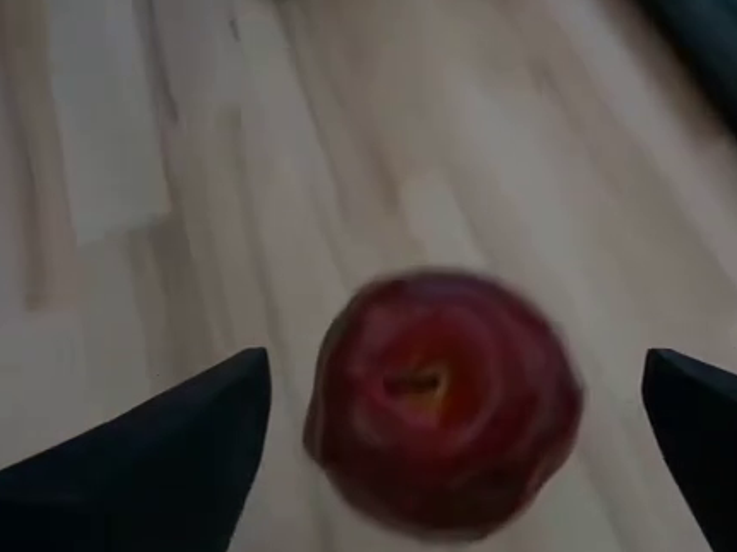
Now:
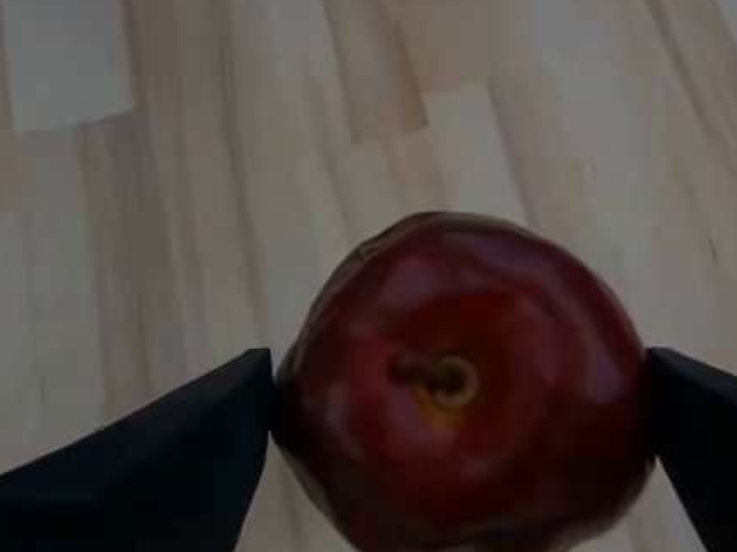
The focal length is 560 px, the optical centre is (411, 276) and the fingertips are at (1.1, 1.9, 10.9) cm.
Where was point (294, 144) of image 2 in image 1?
[302, 230]
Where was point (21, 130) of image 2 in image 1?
[81, 242]
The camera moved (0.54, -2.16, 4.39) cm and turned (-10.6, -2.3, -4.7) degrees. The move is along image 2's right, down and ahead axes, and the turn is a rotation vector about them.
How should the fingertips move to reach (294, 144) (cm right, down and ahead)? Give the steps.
Same point in image 1: (302, 230)
Lens distortion: small
Corrected for the turn = (302, 230) rotated by (10.6, 2.3, 4.7) degrees = (330, 115)
Parallax in x = 330 - 294 = 36 px
Pixels from centre = 330 - 411 = -81 px
Depth = (focal length · move right - pixels from centre · move ahead) / parallax = (560 · 0.54 - (-81) · 4.39) / 36 = (302.4 - (-355.59)) / 36 = 657.99 / 36 = 18.3 cm
Right of the camera = (x - centre x) · depth / focal length = (294 - 411) · 18.3 / 560 = -3.8 cm
Down from the camera = (y - centre y) · depth / focal length = (144 - 276) · 18.3 / 560 = -4.3 cm
From the fingertips = (right, down, depth) - fingertips = (-3.8, -4.3, 18.3) - (1.1, 1.9, 10.9) = (-4.9, -6.2, 7.4) cm
Between the fingers? no
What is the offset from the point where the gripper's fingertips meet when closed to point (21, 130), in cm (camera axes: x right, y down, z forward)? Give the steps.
Same point in image 1: (81, 242)
Lens distortion: small
Corrected for the turn = (81, 242) rotated by (10.6, 2.3, 4.7) degrees = (109, 111)
Parallax in x = 109 - 21 = 88 px
Pixels from centre = 109 - 411 = -302 px
Depth = (focal length · move right - pixels from centre · move ahead) / parallax = (560 · 0.54 - (-302) · 4.39) / 88 = (302.4 - (-1325.78)) / 88 = 1628.18 / 88 = 18.5 cm
Right of the camera ≈ -13.1 cm
Down from the camera ≈ -4.9 cm
From the fingertips = (right, down, depth) - fingertips = (-13.1, -4.9, 18.5) - (1.1, 1.9, 10.9) = (-14.2, -6.8, 7.6) cm
Between the fingers? no
